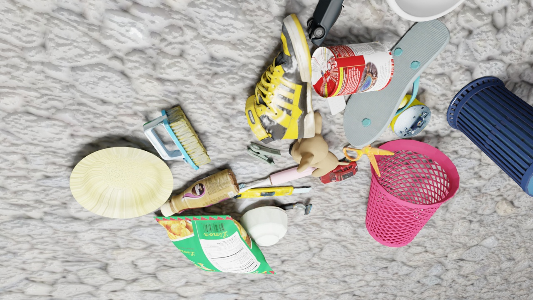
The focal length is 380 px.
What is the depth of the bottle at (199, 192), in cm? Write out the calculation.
Edges: (160, 211), (236, 180)
Actual size across the view ≈ 17.2 cm
Apparent size = √((236 - 160)² + (211 - 180)²) = 82 px
Depth = focal length · actual size / apparent size = 380 · 17.2 / 82 = 79.7 cm
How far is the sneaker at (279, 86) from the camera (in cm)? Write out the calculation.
Edges: (291, 13), (298, 139)
Actual size across the view ≈ 21.8 cm
Apparent size = √((298 - 291)² + (139 - 13)²) = 126 px
Depth = focal length · actual size / apparent size = 380 · 21.8 / 126 = 65.7 cm
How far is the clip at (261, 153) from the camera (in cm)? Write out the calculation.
Edges: (247, 145), (280, 156)
Actual size across the view ≈ 7.2 cm
Apparent size = √((280 - 247)² + (156 - 145)²) = 35 px
Depth = focal length · actual size / apparent size = 380 · 7.2 / 35 = 78.2 cm
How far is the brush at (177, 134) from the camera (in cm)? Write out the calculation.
Edges: (161, 110), (197, 169)
Actual size across the view ≈ 12.8 cm
Apparent size = √((197 - 161)² + (169 - 110)²) = 69 px
Depth = focal length · actual size / apparent size = 380 · 12.8 / 69 = 70.5 cm
